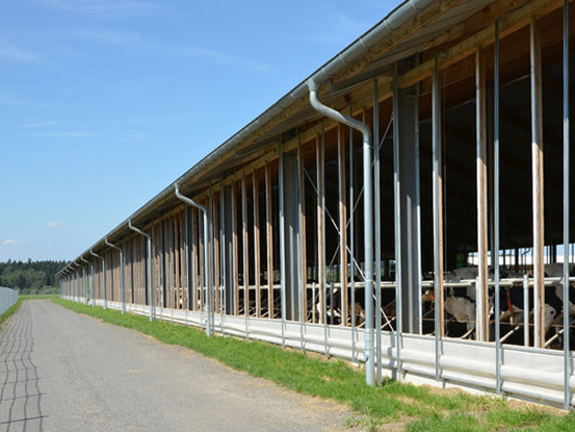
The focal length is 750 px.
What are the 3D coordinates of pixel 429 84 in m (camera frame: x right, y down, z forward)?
(2.03, -1.87, 10.57)

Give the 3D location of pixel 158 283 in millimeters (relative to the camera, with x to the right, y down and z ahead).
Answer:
(-5293, 2787, 31171)

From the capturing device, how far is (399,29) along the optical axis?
880 centimetres

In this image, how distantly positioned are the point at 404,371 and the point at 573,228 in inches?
674

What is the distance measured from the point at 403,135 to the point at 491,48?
206 cm

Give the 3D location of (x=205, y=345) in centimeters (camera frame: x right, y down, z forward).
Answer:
(-187, 295, 1724)

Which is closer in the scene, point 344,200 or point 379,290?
point 379,290

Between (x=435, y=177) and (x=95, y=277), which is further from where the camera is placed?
(x=95, y=277)

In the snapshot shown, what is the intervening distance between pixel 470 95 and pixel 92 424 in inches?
319

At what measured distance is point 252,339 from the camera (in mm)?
18017

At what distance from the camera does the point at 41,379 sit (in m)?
12.7

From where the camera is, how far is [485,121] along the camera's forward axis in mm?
8829

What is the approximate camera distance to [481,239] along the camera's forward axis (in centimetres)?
869

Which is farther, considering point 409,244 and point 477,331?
point 409,244

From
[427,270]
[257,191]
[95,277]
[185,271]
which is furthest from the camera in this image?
[95,277]

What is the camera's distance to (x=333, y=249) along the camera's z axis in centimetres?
3261

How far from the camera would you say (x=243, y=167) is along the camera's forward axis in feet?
61.3

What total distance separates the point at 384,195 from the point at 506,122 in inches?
378

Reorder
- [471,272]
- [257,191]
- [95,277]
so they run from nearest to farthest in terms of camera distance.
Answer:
1. [471,272]
2. [257,191]
3. [95,277]

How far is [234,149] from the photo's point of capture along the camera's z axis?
15.8m

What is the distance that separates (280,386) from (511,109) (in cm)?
755

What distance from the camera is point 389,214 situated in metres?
28.4

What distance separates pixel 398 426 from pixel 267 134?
827 cm
